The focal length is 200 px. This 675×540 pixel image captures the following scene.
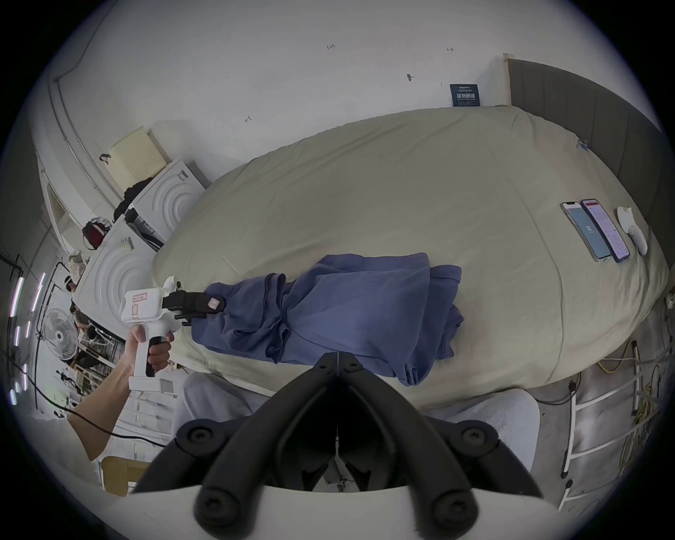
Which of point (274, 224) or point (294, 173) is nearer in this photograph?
point (274, 224)

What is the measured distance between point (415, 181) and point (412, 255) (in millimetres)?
210

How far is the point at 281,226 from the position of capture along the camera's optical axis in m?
0.443

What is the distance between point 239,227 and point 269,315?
35.4 cm

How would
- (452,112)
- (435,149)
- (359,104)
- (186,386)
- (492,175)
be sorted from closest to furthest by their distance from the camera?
(186,386), (492,175), (435,149), (452,112), (359,104)

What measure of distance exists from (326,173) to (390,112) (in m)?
0.769

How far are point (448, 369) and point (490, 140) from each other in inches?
24.37

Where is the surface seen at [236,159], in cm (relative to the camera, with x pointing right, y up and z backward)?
(-74.0, 80.8, -119.6)

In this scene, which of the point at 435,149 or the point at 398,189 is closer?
the point at 398,189

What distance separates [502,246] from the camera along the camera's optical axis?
234 millimetres

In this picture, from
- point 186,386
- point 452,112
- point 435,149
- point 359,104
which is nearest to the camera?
point 186,386

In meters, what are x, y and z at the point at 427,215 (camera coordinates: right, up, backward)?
(0.155, 0.095, -0.315)

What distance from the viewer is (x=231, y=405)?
0.286 meters

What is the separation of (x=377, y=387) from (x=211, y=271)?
525 mm

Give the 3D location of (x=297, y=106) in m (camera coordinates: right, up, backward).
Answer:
(-0.234, 0.949, -0.889)

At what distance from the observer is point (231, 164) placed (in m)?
1.228

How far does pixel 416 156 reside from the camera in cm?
43.1

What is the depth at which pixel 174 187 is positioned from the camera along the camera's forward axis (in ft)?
3.288

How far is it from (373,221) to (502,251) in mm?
223

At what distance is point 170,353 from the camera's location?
417 mm

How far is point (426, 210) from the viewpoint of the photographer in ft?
1.055

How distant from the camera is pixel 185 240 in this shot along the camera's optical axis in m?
0.693
